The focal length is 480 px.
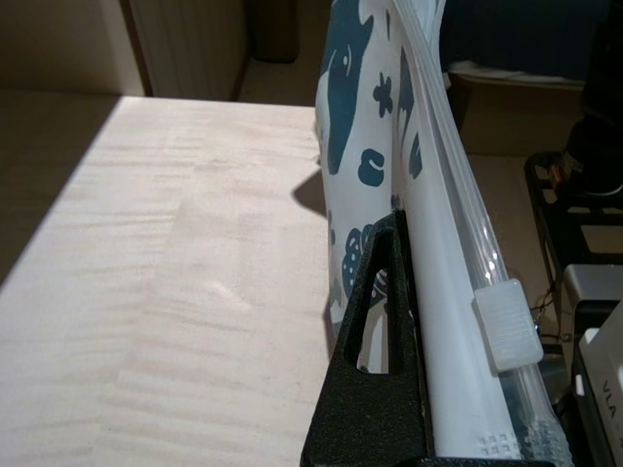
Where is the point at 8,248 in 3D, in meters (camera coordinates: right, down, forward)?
(-0.182, 0.010, 0.307)

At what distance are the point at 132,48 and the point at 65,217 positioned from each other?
15.7 cm

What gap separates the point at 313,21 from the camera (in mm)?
2201

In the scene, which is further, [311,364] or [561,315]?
[561,315]

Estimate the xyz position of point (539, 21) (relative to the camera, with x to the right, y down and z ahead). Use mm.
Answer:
(569, -532, 1145)

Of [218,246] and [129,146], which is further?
[129,146]

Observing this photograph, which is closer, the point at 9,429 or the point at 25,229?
the point at 9,429

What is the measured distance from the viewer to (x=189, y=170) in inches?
14.11

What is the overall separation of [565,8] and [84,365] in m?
1.30

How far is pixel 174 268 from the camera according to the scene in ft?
0.97

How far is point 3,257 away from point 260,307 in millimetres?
159

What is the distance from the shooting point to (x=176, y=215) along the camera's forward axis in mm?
327

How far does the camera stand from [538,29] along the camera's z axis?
1155 millimetres

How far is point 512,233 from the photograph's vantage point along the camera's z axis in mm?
1317

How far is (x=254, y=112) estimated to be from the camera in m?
0.41

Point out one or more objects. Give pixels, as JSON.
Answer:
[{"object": "zip slider", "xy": [506, 326]}, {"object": "bag", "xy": [439, 304]}]

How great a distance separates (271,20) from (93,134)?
1626mm

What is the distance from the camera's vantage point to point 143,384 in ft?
0.80
